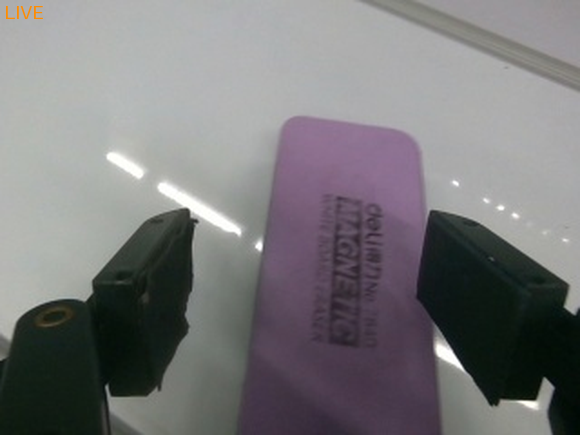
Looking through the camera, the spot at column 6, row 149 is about 15.5 cm away.
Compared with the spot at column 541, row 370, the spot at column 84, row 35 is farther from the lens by 12.1 cm.
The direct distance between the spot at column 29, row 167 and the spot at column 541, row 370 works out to 17.6 cm.
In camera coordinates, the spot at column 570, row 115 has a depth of 20.6 cm.
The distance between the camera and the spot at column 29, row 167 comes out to 15.3 cm.
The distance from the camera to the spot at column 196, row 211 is 15.4 cm.
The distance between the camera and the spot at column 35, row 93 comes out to 17.0 cm.
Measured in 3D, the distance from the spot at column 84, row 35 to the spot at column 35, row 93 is 4.2 cm.
